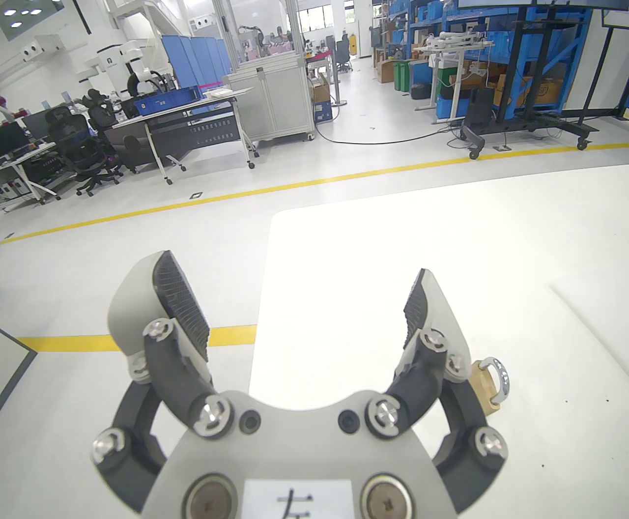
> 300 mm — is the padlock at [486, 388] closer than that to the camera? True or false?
True.
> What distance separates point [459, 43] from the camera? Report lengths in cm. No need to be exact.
226 cm.
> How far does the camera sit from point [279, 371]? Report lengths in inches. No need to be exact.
11 in.
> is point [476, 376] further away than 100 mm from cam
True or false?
True.
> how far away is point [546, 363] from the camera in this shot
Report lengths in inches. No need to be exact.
9 in.
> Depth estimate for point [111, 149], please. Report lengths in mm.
3379 mm.
